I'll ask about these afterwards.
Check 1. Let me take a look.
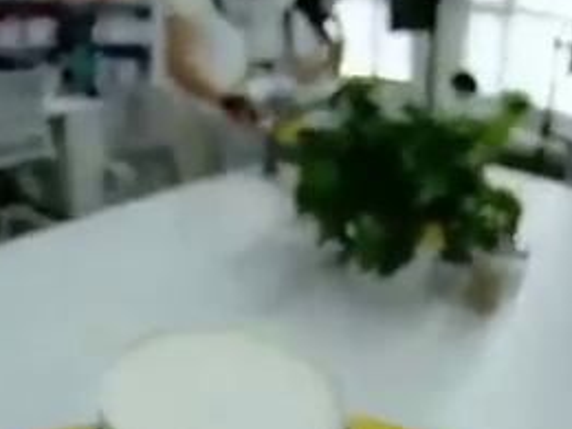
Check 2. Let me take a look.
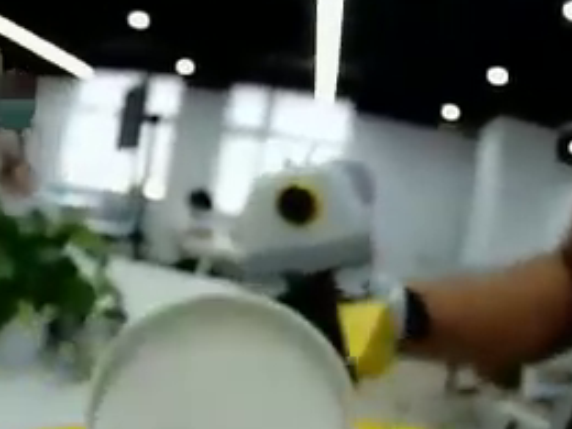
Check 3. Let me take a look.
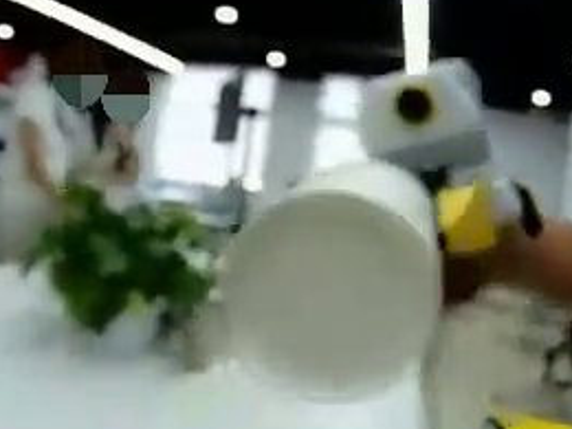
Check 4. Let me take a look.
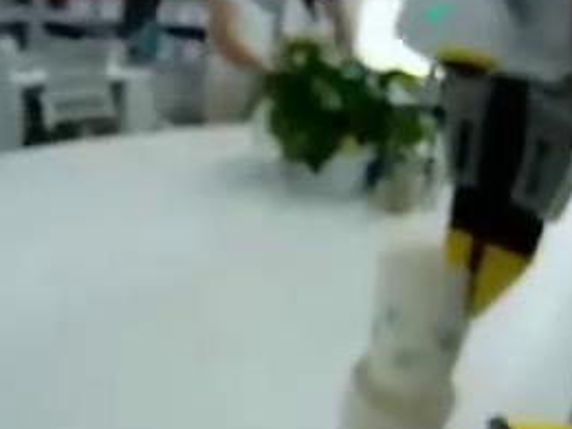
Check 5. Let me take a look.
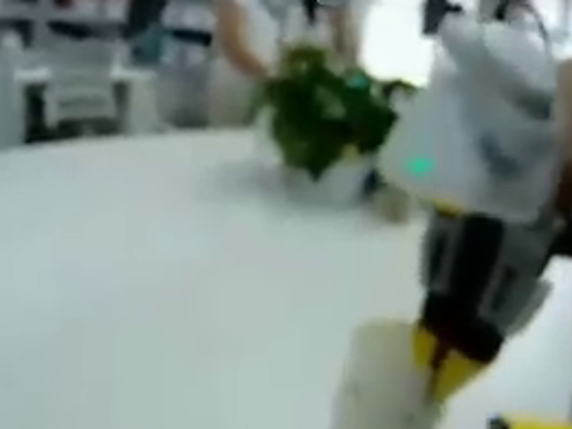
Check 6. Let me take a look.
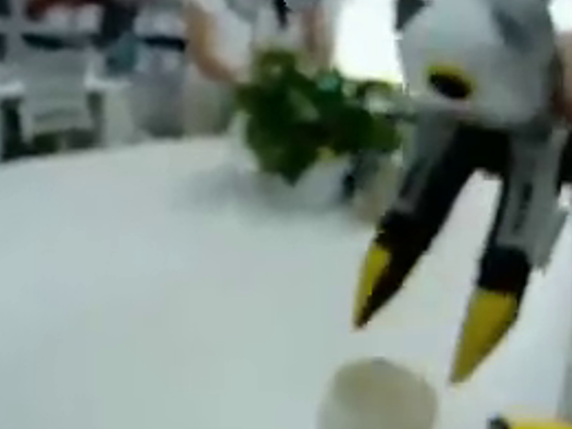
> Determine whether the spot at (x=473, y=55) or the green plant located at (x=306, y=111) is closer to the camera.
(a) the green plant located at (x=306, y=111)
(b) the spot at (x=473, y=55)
(b) the spot at (x=473, y=55)
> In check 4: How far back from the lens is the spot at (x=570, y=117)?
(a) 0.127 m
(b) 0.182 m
(b) 0.182 m
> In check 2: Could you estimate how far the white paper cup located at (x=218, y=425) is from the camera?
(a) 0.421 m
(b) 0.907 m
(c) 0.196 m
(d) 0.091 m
(d) 0.091 m
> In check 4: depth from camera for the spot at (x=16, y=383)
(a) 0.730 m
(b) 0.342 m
(b) 0.342 m
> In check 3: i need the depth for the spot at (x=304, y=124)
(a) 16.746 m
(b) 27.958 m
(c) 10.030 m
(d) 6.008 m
(d) 6.008 m
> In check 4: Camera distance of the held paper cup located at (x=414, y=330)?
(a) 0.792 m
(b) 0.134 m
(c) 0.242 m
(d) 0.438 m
(c) 0.242 m
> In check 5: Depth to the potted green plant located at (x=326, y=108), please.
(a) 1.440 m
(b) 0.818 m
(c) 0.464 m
(b) 0.818 m
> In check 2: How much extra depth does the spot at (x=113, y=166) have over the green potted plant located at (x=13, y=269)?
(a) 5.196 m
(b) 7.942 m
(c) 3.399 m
(a) 5.196 m
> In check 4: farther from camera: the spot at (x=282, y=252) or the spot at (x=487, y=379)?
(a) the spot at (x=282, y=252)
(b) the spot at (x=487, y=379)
(a) the spot at (x=282, y=252)
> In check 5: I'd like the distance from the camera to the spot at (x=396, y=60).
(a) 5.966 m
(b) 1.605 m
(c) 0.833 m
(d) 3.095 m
(a) 5.966 m
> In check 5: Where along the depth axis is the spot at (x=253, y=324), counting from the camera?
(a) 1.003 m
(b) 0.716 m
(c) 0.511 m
(c) 0.511 m
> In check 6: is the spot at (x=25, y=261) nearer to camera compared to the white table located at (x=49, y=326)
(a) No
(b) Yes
(a) No
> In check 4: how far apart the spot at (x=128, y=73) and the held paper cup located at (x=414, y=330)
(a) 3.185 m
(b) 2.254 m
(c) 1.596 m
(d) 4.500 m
(a) 3.185 m
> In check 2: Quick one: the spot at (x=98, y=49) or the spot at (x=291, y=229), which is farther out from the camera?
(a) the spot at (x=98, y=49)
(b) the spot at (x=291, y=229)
(a) the spot at (x=98, y=49)
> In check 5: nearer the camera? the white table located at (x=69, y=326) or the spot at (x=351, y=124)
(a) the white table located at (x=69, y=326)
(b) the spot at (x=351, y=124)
(a) the white table located at (x=69, y=326)
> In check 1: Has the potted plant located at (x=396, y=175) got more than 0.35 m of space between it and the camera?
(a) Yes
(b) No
(a) Yes
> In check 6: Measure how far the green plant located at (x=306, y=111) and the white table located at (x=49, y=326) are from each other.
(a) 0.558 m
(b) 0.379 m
(a) 0.558 m
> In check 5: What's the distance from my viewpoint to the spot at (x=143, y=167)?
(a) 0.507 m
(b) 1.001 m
(b) 1.001 m
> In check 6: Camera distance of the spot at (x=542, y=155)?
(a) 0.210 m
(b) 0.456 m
(a) 0.210 m
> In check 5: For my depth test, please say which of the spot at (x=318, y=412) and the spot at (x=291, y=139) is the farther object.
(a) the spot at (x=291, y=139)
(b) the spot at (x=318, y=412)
(a) the spot at (x=291, y=139)
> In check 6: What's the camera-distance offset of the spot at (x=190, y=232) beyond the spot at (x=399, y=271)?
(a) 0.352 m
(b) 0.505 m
(b) 0.505 m
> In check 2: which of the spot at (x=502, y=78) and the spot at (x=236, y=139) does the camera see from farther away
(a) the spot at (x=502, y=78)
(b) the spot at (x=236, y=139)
(b) the spot at (x=236, y=139)
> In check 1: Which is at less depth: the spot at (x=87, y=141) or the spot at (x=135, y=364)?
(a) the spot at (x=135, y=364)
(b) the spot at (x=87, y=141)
(a) the spot at (x=135, y=364)
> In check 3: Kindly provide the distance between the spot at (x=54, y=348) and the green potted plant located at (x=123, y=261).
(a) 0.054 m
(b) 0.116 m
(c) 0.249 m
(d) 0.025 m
(c) 0.249 m
